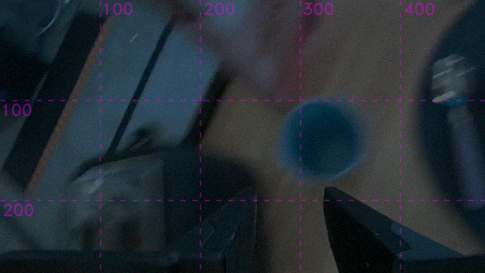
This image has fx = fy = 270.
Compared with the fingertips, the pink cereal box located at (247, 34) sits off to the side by 3 centimetres to the left.
